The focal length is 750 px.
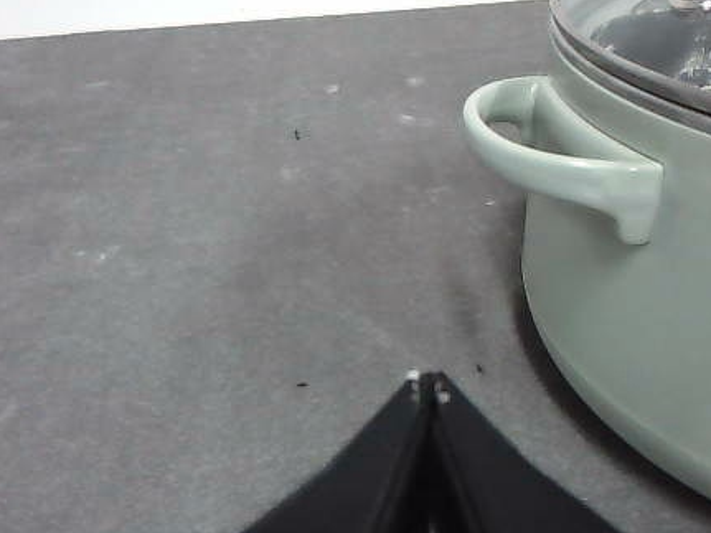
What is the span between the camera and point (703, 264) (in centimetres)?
18.7

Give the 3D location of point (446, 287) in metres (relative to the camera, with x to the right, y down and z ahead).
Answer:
(0.043, 0.010, 0.357)

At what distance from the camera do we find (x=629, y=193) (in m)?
0.191

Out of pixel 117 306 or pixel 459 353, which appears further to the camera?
pixel 117 306

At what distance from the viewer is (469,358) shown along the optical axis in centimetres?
31.5

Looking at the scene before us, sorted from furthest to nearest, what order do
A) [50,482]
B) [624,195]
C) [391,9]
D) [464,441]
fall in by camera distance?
[391,9], [50,482], [624,195], [464,441]

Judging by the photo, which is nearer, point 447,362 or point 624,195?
point 624,195

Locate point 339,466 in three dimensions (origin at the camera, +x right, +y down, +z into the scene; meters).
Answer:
(-0.002, 0.026, 0.097)

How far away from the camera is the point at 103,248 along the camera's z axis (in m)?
0.412

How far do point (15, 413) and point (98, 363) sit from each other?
0.036 meters

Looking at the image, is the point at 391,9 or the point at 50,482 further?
the point at 391,9

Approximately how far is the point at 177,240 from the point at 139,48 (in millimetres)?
348

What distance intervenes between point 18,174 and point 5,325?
0.539 ft

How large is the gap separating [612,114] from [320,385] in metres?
0.165

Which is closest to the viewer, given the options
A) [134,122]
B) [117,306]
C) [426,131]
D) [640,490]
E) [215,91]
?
[640,490]

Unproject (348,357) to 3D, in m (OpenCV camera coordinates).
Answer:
(-0.003, 0.039, 0.323)

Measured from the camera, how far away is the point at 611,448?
0.881 feet

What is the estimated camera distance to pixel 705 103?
174 mm

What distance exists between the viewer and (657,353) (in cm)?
21.1

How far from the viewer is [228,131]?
1.732ft

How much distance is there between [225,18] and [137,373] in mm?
511

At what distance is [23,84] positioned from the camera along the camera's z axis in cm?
63.2

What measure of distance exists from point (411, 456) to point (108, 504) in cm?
20.1
